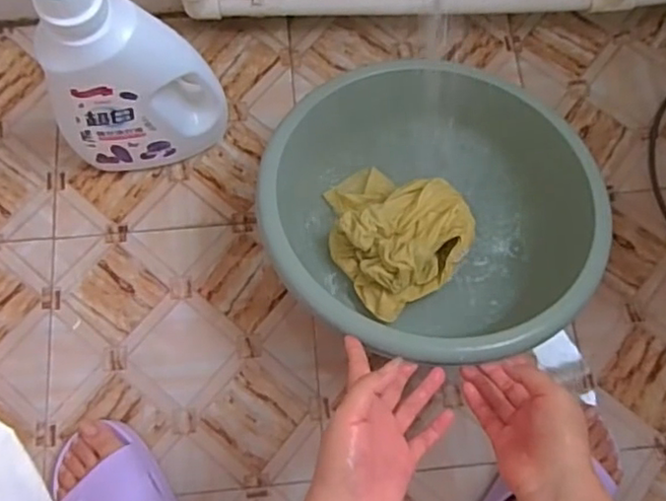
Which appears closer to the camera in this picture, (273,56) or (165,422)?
(165,422)

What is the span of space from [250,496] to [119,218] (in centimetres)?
35.3

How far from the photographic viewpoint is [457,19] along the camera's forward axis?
0.832 m

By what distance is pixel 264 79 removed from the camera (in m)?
0.802

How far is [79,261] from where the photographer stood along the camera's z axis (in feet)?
2.397

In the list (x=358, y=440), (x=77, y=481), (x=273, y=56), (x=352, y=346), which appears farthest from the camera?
(x=273, y=56)

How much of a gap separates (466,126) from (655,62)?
31.4 cm

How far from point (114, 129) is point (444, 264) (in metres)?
0.383

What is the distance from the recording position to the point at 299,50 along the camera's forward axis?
2.671ft

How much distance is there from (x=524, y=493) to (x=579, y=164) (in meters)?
0.347

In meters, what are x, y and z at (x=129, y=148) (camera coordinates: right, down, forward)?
(-0.230, -0.116, 0.705)

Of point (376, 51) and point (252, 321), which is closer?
point (252, 321)

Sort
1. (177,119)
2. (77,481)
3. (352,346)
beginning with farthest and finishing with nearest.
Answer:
(177,119) → (77,481) → (352,346)

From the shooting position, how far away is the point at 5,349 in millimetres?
701

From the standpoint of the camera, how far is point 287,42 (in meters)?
0.817

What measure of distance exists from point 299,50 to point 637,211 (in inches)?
18.47

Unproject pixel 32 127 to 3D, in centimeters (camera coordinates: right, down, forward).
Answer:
(-37.5, -15.3, 77.5)

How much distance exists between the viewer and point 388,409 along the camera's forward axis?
19.62 inches

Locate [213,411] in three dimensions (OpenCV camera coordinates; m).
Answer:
(-0.131, 0.177, 0.682)

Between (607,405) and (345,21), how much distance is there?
57.4 cm

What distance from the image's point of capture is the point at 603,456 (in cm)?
64.8

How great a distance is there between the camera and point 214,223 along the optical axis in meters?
0.747

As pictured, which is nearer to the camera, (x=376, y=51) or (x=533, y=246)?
(x=533, y=246)
